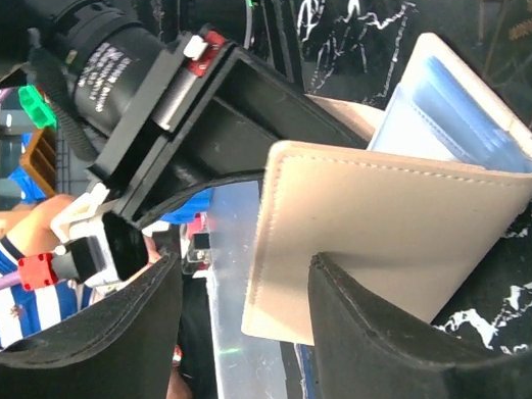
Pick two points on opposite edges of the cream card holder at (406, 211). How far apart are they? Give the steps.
Actual size ~ 12.3 cm
Edge pixels: (258, 336), (486, 85)
Size in pixels = sqrt((486 - 258)**2 + (336 - 85)**2) = 339 px
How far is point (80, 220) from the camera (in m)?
0.24
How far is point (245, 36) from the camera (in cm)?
38.7
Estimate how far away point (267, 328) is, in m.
0.17
